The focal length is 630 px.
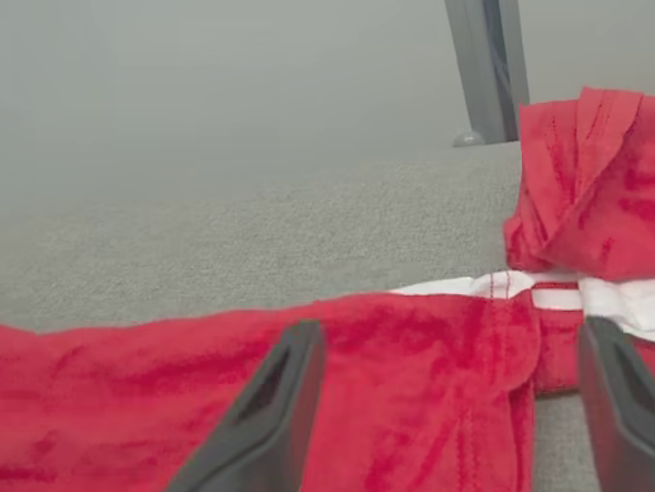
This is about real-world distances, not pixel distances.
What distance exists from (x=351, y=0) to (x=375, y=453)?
21.18 inches

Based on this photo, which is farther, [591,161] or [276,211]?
[276,211]

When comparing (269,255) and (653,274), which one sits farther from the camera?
(269,255)

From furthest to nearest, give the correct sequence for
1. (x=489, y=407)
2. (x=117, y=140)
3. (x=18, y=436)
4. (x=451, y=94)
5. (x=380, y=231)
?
1. (x=117, y=140)
2. (x=451, y=94)
3. (x=380, y=231)
4. (x=18, y=436)
5. (x=489, y=407)

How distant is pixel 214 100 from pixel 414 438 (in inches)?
24.86

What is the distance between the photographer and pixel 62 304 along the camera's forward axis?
0.360 m

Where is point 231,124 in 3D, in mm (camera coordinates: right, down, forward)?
(-111, -143, 776)

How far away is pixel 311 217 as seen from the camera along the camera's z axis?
35.5 cm

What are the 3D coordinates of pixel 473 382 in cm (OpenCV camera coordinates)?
(4.7, 4.4, 19.9)

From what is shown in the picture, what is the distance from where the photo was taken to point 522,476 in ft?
0.562

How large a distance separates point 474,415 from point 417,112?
1.781ft

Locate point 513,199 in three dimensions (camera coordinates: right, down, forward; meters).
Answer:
(0.092, -0.022, 0.302)

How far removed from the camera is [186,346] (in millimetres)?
241

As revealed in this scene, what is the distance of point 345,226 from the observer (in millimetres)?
335

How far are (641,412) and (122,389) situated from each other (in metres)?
0.204

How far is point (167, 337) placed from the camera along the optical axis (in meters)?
0.249

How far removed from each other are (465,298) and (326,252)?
0.115 m

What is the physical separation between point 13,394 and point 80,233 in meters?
0.200

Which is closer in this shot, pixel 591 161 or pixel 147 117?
pixel 591 161

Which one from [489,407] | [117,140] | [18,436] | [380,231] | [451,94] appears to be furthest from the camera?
[117,140]

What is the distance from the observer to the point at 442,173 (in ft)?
1.158

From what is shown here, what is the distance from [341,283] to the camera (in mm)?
290

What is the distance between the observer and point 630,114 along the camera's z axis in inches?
9.43
